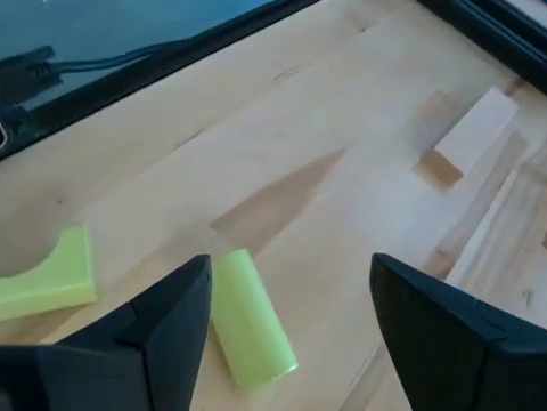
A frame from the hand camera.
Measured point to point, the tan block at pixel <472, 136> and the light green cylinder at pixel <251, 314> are 239 mm apart.
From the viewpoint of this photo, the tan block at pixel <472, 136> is 300 mm away.
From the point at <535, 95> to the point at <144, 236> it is 397 mm.
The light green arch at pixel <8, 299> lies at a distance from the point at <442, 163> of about 277 mm.
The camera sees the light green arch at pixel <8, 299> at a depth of 142 mm.
